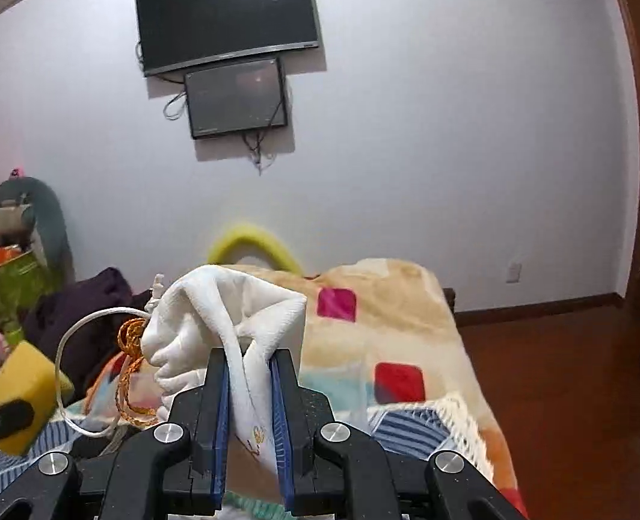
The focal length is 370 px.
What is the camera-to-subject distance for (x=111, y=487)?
0.054m

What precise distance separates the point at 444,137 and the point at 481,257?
21.95 inches

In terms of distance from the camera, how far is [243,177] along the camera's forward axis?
58.28 inches

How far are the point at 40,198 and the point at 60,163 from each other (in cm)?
20.0

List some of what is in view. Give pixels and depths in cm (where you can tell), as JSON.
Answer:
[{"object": "orange braided cord", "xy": [132, 338]}, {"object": "white drawstring pouch", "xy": [220, 318], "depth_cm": 12.0}]

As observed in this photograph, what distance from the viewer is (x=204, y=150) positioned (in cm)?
143.7

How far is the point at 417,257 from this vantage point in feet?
5.274

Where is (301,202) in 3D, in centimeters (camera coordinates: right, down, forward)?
(-7.2, -23.5, 152.1)

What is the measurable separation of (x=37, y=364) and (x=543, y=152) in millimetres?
1853

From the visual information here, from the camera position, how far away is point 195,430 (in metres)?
0.080

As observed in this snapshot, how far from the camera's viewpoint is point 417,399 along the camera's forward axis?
528mm

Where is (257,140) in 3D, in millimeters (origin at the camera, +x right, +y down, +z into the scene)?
(-240, -482, 1433)

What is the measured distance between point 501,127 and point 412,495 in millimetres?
1681

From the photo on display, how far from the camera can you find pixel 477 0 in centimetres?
123.2

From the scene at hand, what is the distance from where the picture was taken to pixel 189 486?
6.4cm

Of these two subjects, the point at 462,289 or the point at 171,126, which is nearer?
the point at 171,126

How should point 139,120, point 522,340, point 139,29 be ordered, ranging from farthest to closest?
point 522,340
point 139,120
point 139,29

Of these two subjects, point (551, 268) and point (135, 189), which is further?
point (551, 268)
